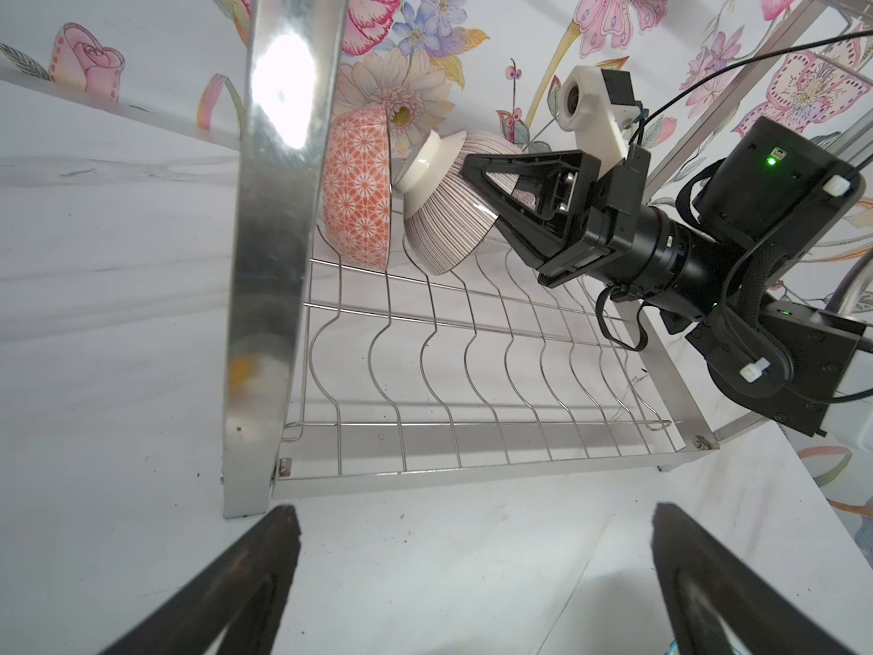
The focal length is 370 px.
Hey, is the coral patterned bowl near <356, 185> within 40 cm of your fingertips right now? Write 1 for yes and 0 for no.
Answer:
1
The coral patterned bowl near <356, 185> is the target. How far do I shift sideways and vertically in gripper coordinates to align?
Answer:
left: 7.8 cm / up: 5.3 cm
